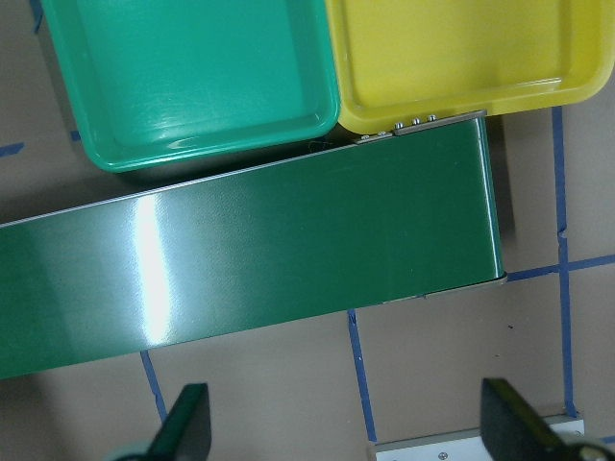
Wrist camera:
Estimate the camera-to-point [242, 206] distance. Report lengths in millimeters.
404
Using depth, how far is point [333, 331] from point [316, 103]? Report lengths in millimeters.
252
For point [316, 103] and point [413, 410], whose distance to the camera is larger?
point [413, 410]
